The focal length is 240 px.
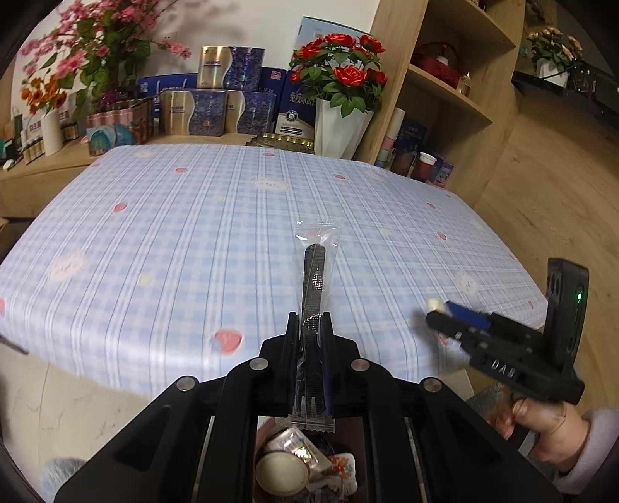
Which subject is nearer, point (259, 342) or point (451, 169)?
point (259, 342)

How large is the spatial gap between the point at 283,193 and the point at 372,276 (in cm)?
21.9

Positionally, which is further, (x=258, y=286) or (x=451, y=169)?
(x=451, y=169)

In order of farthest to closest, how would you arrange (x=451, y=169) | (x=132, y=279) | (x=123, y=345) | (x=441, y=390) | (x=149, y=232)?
1. (x=451, y=169)
2. (x=149, y=232)
3. (x=132, y=279)
4. (x=123, y=345)
5. (x=441, y=390)

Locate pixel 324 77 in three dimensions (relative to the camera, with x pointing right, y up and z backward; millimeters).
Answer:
(41, 466, -490)

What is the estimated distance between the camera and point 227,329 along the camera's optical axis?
205 mm

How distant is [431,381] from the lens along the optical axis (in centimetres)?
6.1

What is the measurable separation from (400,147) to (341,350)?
1040mm

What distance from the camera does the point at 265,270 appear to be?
272 millimetres

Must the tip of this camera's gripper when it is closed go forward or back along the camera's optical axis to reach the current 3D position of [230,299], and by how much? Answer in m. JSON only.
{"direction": "forward", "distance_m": 0.100}

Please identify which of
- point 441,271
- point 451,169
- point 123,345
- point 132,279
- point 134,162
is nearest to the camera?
point 123,345

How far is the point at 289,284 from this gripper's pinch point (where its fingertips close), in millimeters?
135

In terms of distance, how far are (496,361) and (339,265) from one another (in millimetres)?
221

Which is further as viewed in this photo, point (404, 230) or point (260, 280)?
point (404, 230)

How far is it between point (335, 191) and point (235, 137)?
466 mm

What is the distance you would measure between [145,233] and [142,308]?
123mm

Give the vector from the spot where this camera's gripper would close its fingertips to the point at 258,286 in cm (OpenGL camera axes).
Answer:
(-5.3, 0.3, -12.0)

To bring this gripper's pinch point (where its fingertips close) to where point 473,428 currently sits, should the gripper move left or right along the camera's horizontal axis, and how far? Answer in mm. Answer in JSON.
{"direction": "right", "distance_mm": 46}

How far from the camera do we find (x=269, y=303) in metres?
0.238

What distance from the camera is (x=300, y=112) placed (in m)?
0.766

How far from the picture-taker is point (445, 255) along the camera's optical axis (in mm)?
397

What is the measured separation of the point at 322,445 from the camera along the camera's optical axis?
356 mm

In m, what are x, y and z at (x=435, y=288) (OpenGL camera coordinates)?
(0.191, -0.046, -0.321)

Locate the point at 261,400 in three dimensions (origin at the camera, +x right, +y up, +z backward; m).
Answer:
(-0.014, -0.044, -0.063)

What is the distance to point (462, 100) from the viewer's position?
0.513 meters

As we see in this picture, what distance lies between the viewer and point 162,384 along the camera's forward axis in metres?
0.158

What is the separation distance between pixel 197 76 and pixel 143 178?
494mm
